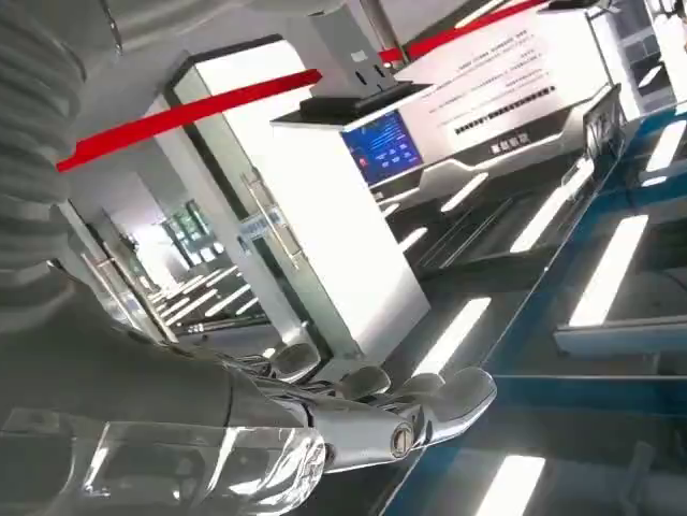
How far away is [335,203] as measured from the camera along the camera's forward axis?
12.248ft

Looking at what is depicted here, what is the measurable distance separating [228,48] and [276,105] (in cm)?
53.0

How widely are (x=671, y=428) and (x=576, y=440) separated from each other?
41.0 centimetres

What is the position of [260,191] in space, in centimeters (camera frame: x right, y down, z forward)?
(-60.2, -48.5, 346.8)

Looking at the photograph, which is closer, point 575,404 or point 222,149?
point 575,404

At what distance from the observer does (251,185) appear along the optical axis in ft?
11.42

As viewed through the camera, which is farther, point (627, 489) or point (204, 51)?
point (204, 51)

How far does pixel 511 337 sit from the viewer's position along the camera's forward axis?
275.9cm

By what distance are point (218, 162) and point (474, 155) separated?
426.5 centimetres

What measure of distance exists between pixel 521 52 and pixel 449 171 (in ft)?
5.87

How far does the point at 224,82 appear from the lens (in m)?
3.30

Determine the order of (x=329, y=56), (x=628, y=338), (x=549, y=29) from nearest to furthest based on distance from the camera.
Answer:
(x=329, y=56) → (x=628, y=338) → (x=549, y=29)

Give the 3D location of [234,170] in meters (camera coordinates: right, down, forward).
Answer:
(-0.800, -0.651, 3.520)

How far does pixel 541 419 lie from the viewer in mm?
2368

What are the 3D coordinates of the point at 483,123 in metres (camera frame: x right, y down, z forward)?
(1.999, -1.918, 6.470)

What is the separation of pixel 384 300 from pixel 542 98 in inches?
156.02

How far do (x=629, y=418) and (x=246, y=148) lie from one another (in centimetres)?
283.3

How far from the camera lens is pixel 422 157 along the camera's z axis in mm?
6788

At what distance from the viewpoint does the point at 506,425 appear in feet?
8.09

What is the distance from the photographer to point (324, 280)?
353.6cm

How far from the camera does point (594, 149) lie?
4.35 m

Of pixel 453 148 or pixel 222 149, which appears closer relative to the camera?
pixel 222 149

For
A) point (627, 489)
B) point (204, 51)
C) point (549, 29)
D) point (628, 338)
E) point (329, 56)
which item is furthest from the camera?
point (549, 29)
